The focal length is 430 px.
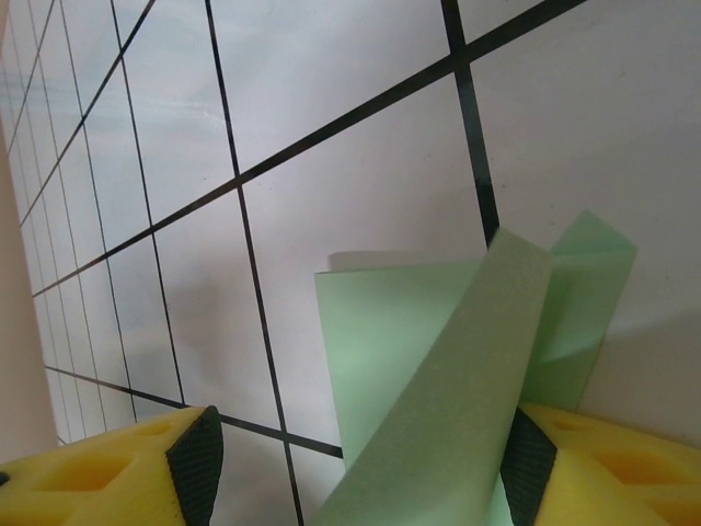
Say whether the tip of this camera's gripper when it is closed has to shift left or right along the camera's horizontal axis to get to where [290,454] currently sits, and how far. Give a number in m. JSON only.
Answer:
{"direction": "left", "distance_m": 0.025}

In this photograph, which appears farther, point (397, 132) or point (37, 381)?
point (37, 381)

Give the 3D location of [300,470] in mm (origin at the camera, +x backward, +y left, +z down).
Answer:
(-162, 19, 76)

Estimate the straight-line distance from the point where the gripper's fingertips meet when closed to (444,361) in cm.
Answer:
2.5

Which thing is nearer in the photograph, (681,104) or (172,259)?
(681,104)

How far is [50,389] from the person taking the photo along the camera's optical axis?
23.67 inches

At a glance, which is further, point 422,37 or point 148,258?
point 148,258

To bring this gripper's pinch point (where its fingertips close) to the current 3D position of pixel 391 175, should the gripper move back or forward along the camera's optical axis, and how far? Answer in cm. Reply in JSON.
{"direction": "forward", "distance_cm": 1.9}

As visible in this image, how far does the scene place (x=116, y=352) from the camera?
324mm

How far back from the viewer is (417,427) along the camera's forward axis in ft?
0.27

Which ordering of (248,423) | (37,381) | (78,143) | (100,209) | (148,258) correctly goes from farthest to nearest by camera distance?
(37,381) > (78,143) > (100,209) > (148,258) > (248,423)

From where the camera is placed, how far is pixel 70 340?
450mm

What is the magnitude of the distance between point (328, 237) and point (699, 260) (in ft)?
0.30

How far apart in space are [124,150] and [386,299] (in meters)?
0.21

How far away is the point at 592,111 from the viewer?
7.7cm

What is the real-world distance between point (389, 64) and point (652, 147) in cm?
6.3

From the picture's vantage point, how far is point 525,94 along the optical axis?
85 mm

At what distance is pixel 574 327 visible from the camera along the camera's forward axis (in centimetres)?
8.4

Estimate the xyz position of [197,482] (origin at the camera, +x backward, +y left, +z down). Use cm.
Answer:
(-8.1, 2.9, 4.1)

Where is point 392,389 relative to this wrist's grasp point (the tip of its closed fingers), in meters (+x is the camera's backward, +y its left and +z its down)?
(-0.027, -0.010, -0.001)

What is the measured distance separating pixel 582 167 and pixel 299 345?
104 mm

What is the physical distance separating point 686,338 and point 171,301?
22.1 cm

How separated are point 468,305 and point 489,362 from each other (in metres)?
0.01

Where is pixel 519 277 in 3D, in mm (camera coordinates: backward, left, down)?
(-86, -34, 2)

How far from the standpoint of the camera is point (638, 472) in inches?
2.73

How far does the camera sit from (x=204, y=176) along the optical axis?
18.6cm

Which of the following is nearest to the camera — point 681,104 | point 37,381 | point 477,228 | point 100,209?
point 681,104
